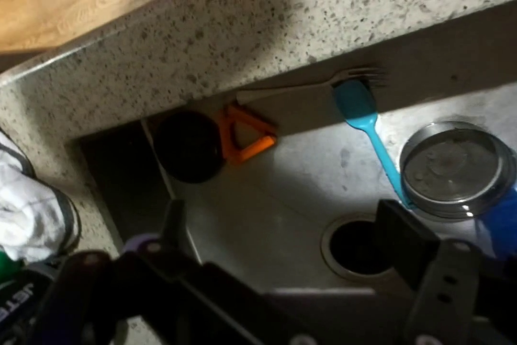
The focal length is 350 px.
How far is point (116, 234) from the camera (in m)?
0.44
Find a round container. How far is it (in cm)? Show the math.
Location: (458, 169)
Opposite edges: (458, 121), (458, 218)
Apparent size = 218 − 121 = 97 px
True size ≈ 11.1 cm
Depth = focal length × true size / apparent size = 350 × 11.1 / 97 = 40.1 cm
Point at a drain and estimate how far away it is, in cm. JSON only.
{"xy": [356, 260], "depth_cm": 50.2}
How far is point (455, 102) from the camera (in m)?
0.39
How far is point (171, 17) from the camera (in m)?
0.30
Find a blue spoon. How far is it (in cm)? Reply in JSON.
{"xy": [354, 99], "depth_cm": 41.4}
